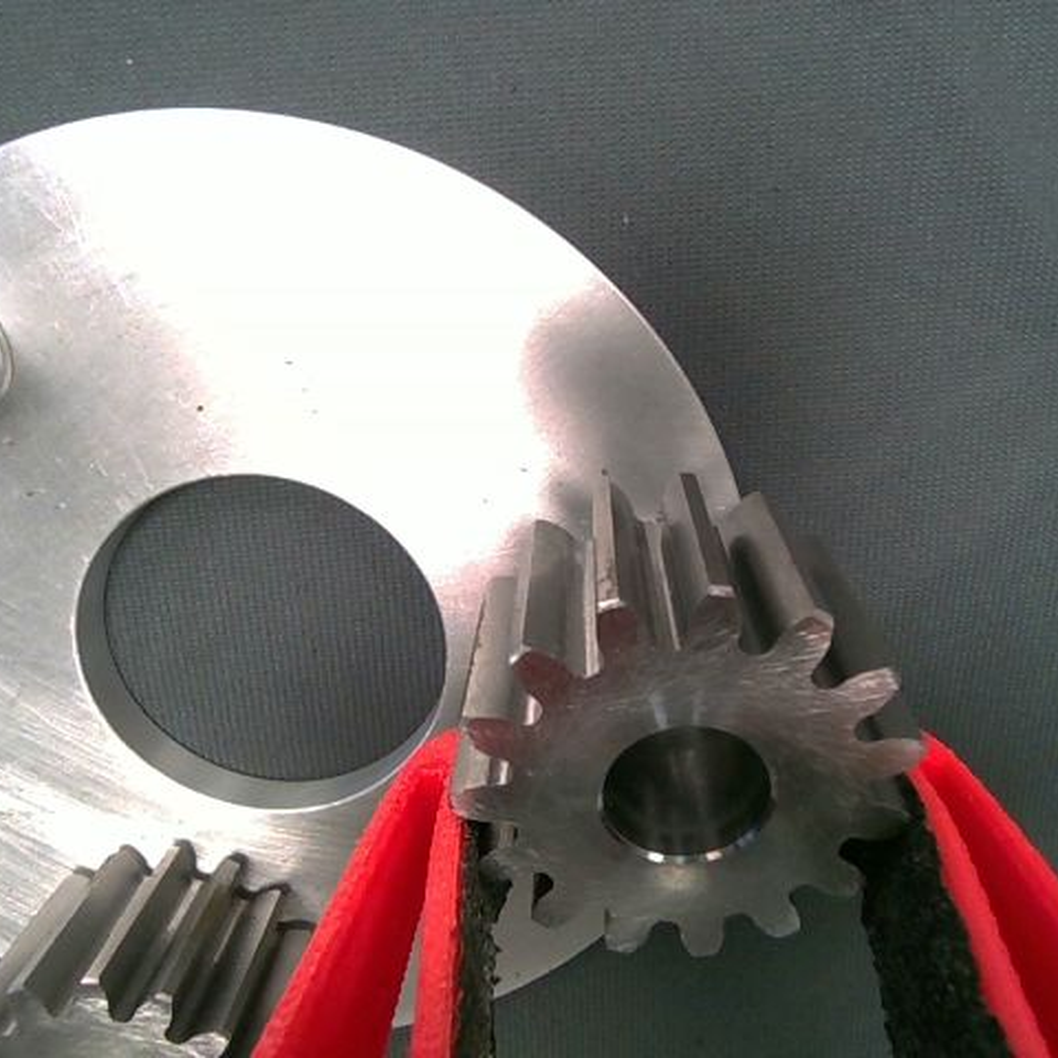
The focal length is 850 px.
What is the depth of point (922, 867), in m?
0.072
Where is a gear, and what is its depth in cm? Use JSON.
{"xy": [664, 759], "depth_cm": 7.9}
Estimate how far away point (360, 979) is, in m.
0.066
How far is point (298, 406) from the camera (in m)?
0.105
